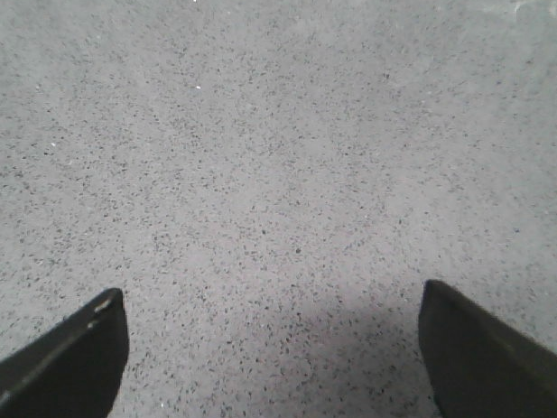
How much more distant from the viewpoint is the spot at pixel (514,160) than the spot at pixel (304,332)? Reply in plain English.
About 6.1 centimetres.

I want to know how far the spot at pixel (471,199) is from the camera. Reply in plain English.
The camera is 31.7 centimetres from the spot at pixel (471,199).

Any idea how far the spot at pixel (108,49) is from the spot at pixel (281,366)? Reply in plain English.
Looks like 30.6 centimetres.

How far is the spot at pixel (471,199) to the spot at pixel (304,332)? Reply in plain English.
Just about 15.2 centimetres.

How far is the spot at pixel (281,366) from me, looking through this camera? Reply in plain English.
About 26.4 centimetres from the camera.

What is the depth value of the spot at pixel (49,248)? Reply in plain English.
I'd say 29.9 centimetres.

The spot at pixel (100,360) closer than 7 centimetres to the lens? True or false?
False.

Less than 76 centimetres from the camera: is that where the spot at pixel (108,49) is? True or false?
True.

